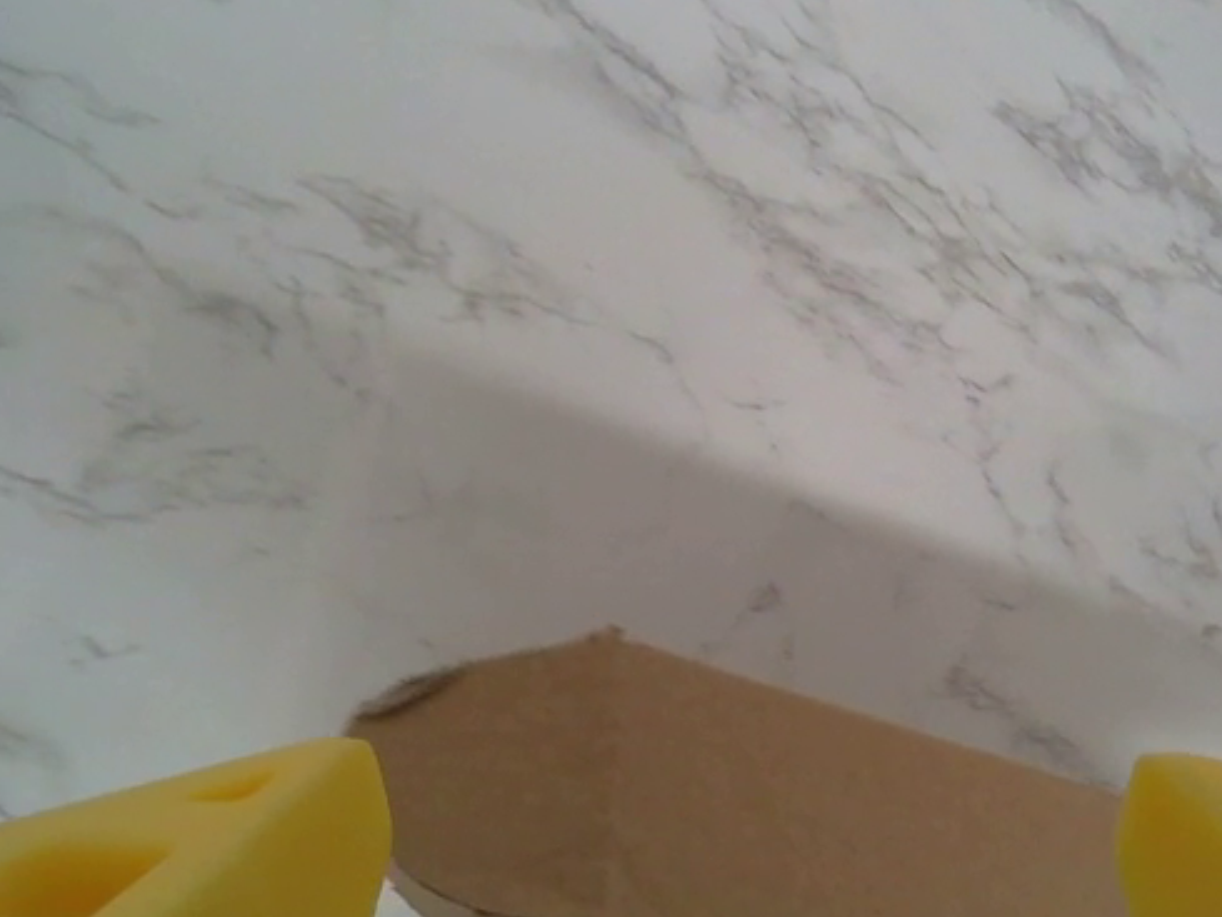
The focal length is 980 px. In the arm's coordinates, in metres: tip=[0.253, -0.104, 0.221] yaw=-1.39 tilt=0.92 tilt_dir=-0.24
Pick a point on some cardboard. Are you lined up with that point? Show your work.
Cardboard: at (653, 840)
Where the gripper would land, going straight down: (606, 794)
Offset right in the picture ≈ 0.006 m
Offset up in the picture ≈ -0.005 m
Picture right, in the arm's axes = (cos(yaw), sin(yaw)) = (cos(-1.39), sin(-1.39)) = (0.180, -0.984)
Picture up, in the arm's axes = (-sin(yaw), cos(yaw)) = (0.984, 0.180)
Move = offset right × picture right + offset up × picture up = 0.006 × (0.180, -0.984) + (-0.005) × (0.984, 0.180) = (-0.004, -0.007) m
Goal = tip + move = (0.253, -0.104) + (-0.004, -0.007) = (0.249, -0.111) m
Distance to move = √((-0.004)² + (-0.007)²) = 0.008 m
Lined up (within 0.02 m)? 0.008 < 0.02, so yes
